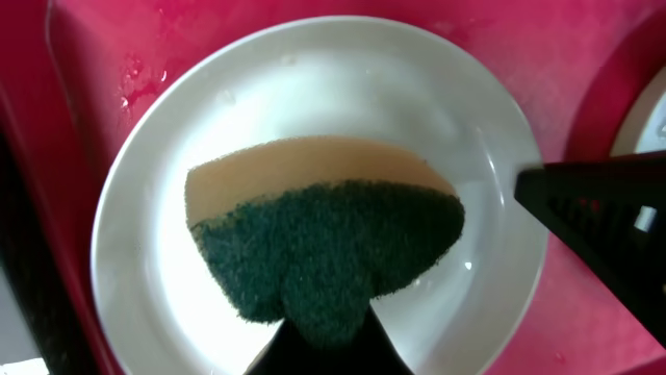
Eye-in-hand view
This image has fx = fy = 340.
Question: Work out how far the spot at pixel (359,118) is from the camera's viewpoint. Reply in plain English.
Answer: 0.145 meters.

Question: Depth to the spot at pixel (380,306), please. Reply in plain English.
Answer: It's about 0.170 meters away.

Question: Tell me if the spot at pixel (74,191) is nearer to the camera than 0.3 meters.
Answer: yep

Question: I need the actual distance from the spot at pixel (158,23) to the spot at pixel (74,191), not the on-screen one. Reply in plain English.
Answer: Best guess: 0.067 meters.

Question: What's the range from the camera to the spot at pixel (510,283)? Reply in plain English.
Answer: Depth: 0.183 meters.

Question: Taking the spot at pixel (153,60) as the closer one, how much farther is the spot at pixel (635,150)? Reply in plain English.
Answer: About 0.047 meters.

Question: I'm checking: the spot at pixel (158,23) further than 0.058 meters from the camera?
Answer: yep

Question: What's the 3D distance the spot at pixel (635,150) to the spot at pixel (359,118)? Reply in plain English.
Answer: About 0.144 meters apart.

